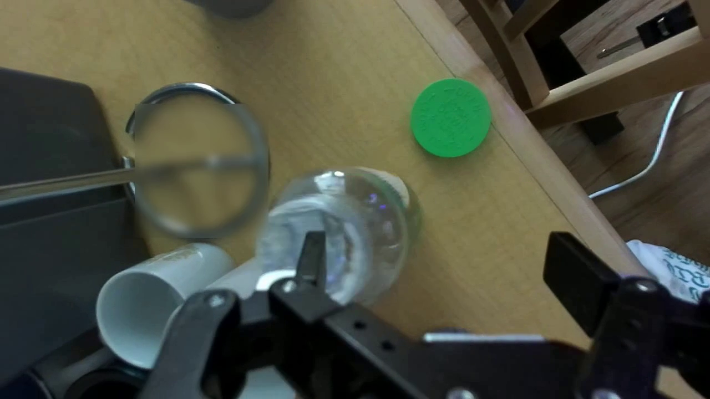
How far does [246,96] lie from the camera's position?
34.0cm

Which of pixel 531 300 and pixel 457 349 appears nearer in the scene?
pixel 457 349

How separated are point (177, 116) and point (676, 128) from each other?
3.779 feet

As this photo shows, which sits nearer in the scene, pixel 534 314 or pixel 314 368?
pixel 314 368

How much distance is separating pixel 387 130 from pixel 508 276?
15.3 cm

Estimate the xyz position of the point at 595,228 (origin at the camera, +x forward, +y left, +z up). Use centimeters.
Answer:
(31.5, -18.4, -2.1)

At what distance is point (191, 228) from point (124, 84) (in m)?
0.138

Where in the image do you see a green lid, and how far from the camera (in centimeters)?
(451, 118), 30.4 centimeters

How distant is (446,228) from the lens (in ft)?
1.088

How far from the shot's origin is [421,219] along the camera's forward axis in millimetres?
334

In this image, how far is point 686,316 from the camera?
111 millimetres

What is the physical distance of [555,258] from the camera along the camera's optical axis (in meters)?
0.152

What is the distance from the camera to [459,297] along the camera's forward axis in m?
0.339

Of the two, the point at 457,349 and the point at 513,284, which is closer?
the point at 457,349

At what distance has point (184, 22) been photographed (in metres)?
0.338

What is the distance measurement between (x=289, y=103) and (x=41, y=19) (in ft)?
0.775

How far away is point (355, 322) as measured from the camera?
91 millimetres

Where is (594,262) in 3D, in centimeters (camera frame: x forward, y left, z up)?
(13.1, -7.6, -2.0)
